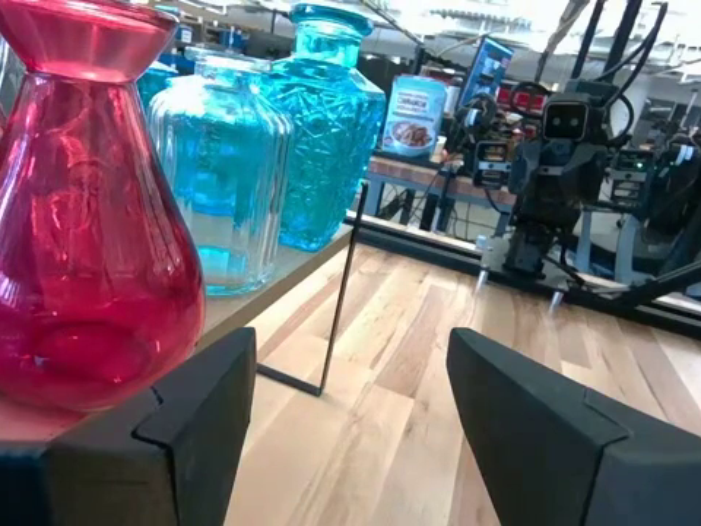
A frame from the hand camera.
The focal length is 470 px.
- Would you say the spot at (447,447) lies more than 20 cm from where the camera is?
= yes
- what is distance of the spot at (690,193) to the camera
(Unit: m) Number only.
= 2.109
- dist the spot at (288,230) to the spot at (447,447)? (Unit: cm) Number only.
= 21.4
